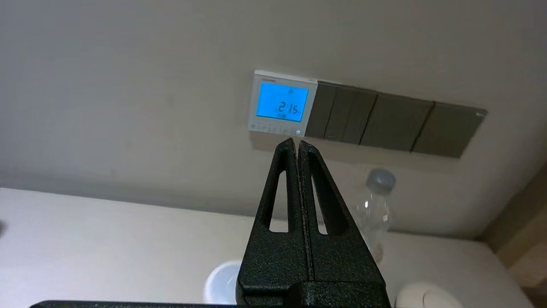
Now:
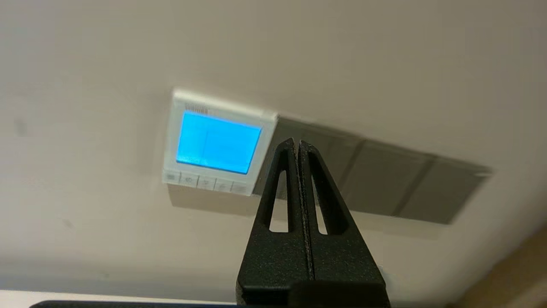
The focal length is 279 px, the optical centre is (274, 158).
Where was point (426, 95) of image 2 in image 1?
[422, 57]
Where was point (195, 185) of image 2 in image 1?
[268, 131]
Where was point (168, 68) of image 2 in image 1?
[251, 57]
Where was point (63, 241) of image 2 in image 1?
[186, 175]
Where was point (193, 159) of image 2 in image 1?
[267, 113]
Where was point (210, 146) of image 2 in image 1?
[277, 104]
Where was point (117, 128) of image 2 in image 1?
[221, 98]
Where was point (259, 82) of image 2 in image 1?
[305, 60]
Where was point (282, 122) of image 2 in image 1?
[321, 85]
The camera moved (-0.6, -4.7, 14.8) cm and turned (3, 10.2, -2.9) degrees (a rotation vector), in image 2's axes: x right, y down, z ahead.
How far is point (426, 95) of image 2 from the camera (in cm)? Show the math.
Same point in image 1: (422, 57)
Lens distortion: small
With the camera's turn undone = (422, 57) rotated by (-3, -10.2, 2.9) degrees = (366, 86)
Disparity in x = 366 - 426 = -60 px
Pixels from centre = 366 - 274 = 92 px
Depth = (focal length × move right - pixels from centre × move ahead) / disparity = (279 × (-0.6) - 92 × 14.8) / (-60) = (-167.4 - 1361.6) / (-60) = -1529 / (-60) = 25.5 cm
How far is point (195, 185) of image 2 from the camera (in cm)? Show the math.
Same point in image 1: (268, 131)
Lens distortion: small
With the camera's turn undone = (268, 131) rotated by (-3, -10.2, 2.9) degrees = (219, 144)
Disparity in y = 144 - 185 = -41 px
Pixels from centre = 144 - 158 = -14 px
Depth = (focal length × move down - pixels from centre × move ahead) / disparity = (279 × (-4.7) - (-14) × 14.8) / (-41) = (-1311.3 - (-207.2)) / (-41) = -1104.1 / (-41) = 26.9 cm
